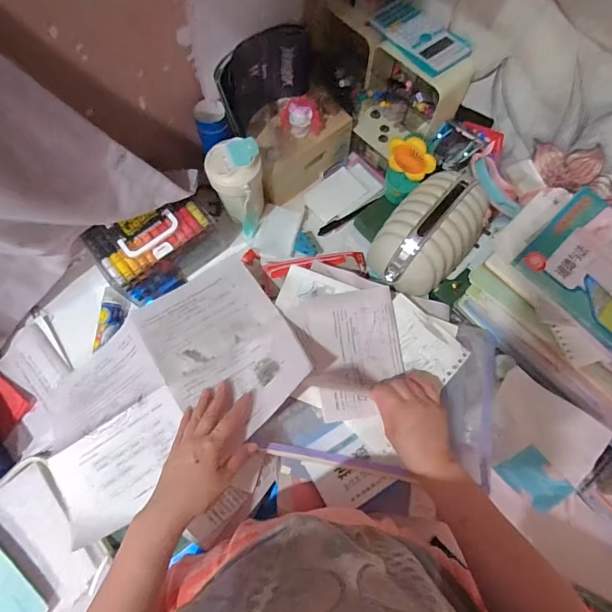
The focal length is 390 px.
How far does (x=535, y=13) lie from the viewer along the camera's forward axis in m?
0.51

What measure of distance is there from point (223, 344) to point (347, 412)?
0.21 m

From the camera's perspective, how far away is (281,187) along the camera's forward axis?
2.313 feet

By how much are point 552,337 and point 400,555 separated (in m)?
0.36

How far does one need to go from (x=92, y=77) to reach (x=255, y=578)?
602 mm

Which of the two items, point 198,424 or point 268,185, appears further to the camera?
point 268,185

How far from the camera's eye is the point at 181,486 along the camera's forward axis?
0.43 m

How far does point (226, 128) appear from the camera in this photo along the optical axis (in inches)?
25.46

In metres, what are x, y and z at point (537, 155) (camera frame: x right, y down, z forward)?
(0.373, -0.243, 0.627)

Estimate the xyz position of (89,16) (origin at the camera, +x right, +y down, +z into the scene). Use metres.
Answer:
(-0.259, -0.347, 0.467)

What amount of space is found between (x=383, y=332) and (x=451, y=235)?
0.585 ft

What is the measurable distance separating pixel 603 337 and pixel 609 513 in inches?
10.16

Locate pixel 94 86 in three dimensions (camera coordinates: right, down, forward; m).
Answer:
(-0.281, -0.292, 0.517)

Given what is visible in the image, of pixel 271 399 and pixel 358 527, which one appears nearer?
pixel 358 527

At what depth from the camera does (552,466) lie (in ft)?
1.71

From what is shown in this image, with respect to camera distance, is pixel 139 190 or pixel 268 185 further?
pixel 268 185

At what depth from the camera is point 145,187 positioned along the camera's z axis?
1.799ft

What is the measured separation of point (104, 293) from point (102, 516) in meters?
0.35

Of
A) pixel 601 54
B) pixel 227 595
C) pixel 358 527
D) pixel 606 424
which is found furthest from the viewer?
pixel 606 424

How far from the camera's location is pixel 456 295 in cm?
66.8

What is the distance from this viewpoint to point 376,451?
56.5 cm

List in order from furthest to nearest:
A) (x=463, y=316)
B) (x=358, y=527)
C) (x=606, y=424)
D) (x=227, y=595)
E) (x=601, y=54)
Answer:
(x=463, y=316)
(x=606, y=424)
(x=601, y=54)
(x=358, y=527)
(x=227, y=595)

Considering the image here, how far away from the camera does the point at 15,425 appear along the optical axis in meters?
0.62
